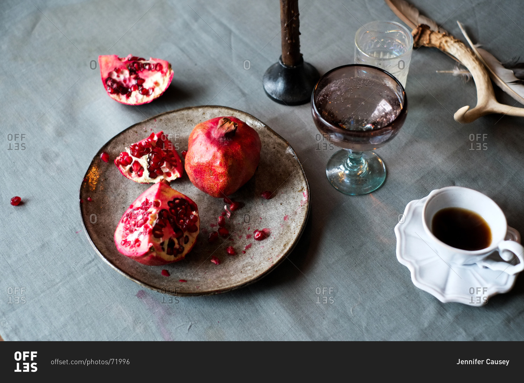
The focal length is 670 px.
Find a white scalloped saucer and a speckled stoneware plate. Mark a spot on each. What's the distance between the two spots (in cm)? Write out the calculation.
White scalloped saucer: at (444, 271), depth ≈ 71.3 cm
Speckled stoneware plate: at (210, 208), depth ≈ 78.1 cm
Gap in the image plane ≈ 26.3 cm
Depth gap = 78.1 - 71.3 = 6.8 cm
Distance = √(gap in the image plane² + depth gap²) = √(26.3² + 6.8²) = 27.2 cm
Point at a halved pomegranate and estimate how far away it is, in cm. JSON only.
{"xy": [158, 226], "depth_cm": 71.1}
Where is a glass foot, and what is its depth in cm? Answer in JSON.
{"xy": [356, 172], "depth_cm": 81.2}
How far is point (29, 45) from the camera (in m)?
0.97
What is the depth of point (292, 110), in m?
0.88
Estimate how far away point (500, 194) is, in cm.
78.6
